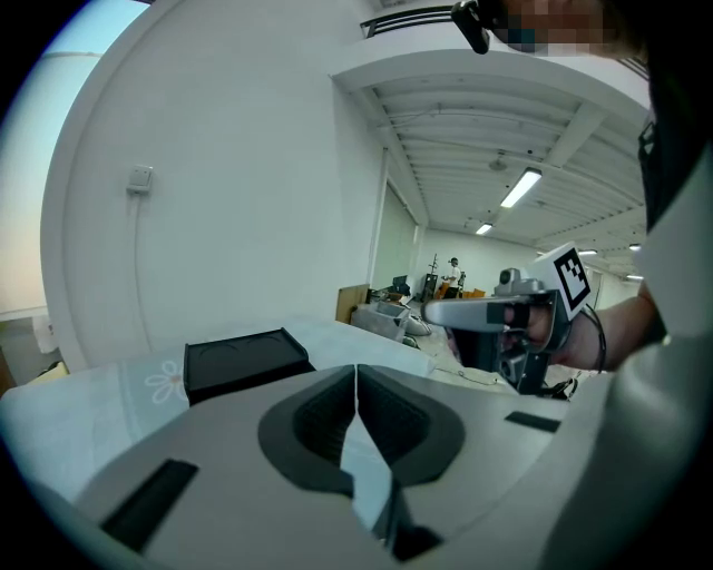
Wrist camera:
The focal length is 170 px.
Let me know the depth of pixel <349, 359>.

0.466 m

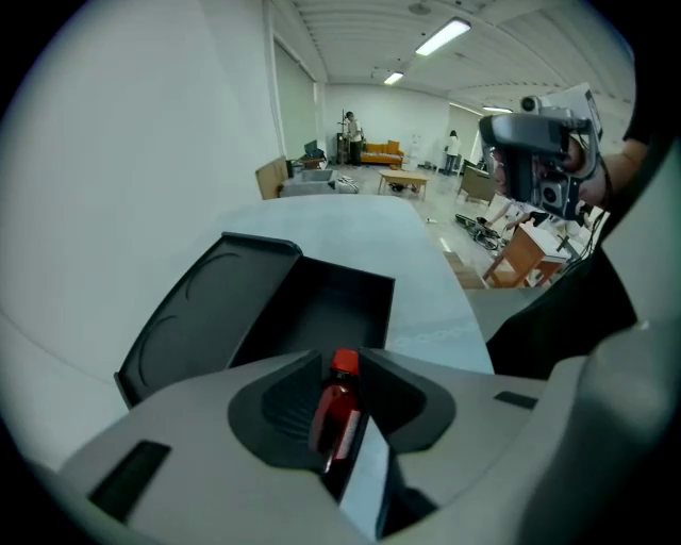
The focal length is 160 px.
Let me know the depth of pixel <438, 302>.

0.213 m

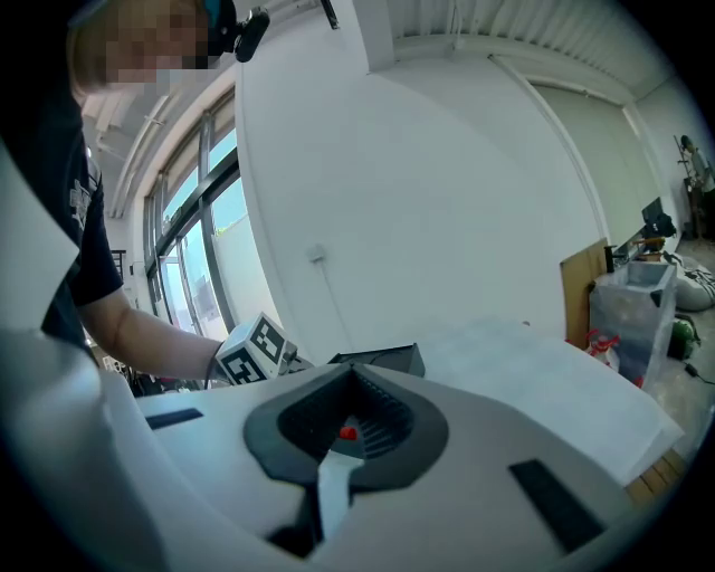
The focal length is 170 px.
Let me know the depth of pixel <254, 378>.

0.169 m

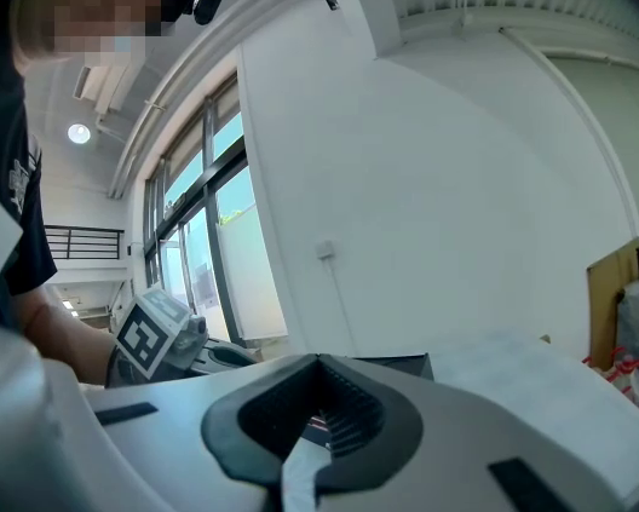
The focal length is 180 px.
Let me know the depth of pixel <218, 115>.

2.167 m

